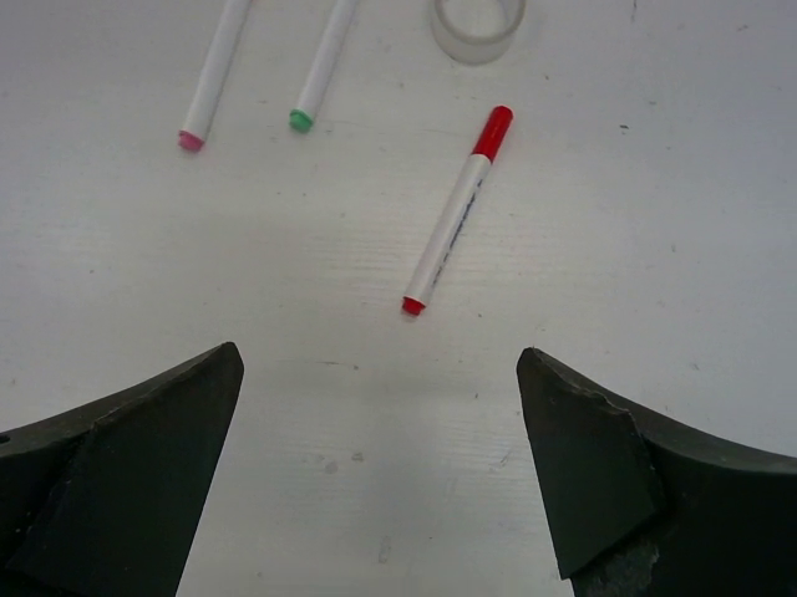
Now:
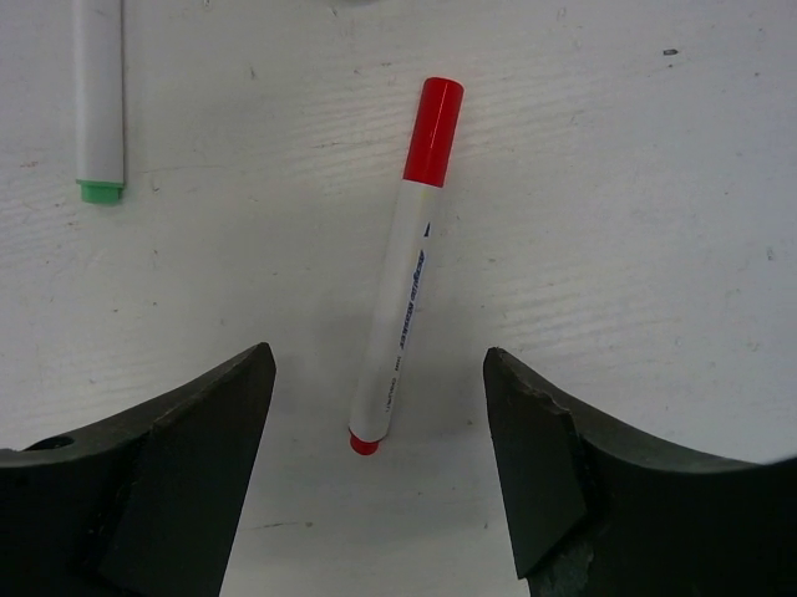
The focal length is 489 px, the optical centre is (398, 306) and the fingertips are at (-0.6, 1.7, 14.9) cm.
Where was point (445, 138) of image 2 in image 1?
[499, 137]
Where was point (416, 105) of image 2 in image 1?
[487, 118]
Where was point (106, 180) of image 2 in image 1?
[308, 115]
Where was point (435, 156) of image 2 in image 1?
[492, 143]
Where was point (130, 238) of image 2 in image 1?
[304, 153]
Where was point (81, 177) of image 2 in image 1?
[299, 107]
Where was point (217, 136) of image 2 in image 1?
[372, 112]
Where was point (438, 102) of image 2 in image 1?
[500, 117]
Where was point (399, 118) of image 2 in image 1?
[474, 126]
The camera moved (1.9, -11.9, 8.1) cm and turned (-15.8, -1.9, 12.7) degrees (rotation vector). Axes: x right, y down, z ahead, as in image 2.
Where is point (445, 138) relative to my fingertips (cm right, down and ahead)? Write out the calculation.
Match in image 1: (499, 137)
Lens distortion: small
Corrected for the turn = (499, 137) rotated by (15.8, 1.9, -12.7) degrees = (471, -60)
Disparity in y = -60 - 138 = -198 px
Pixels from centre = -60 - 306 = -366 px
Depth = (focal length * move down - pixels from centre * move ahead) / disparity = (489 * (-11.9) - (-366) * 8.1) / (-198) = (-5819.1 - (-2964.6)) / (-198) = -2854.5 / (-198) = 14.4 cm
Right of the camera = (x - centre x) * depth / focal length = (445 - 398) * 14.4 / 489 = 1.4 cm
Down from the camera = (y - centre y) * depth / focal length = (138 - 306) * 14.4 / 489 = -4.9 cm
Offset = (right, down, depth) - fingertips = (1.4, -4.9, 14.4) - (-0.6, 1.7, 14.9) = (2.0, -6.6, -0.5) cm
Is that point where the fingertips would close? no
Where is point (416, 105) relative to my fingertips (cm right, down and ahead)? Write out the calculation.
Match in image 1: (487, 118)
Lens distortion: small
Corrected for the turn = (487, 118) rotated by (15.8, 1.9, -12.7) degrees = (453, -82)
Disparity in y = -82 - 105 = -187 px
Pixels from centre = -82 - 306 = -388 px
Depth = (focal length * move down - pixels from centre * move ahead) / disparity = (489 * (-11.9) - (-388) * 8.1) / (-187) = (-5819.1 - (-3142.8)) / (-187) = -2676.3 / (-187) = 14.3 cm
Right of the camera = (x - centre x) * depth / focal length = (416 - 398) * 14.3 / 489 = 0.5 cm
Down from the camera = (y - centre y) * depth / focal length = (105 - 306) * 14.3 / 489 = -5.9 cm
Offset = (right, down, depth) - fingertips = (0.5, -5.9, 14.3) - (-0.6, 1.7, 14.9) = (1.1, -7.6, -0.6) cm
Is that point where the fingertips would close? no
